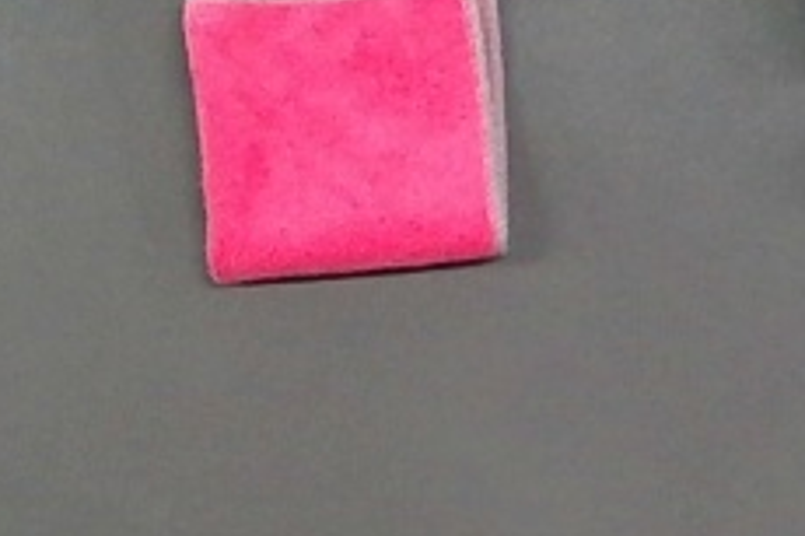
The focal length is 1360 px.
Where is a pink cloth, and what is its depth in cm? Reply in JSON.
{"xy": [348, 92], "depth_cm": 53.6}
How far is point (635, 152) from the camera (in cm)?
55.5
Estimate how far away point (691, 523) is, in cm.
58.4
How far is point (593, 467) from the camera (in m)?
0.58
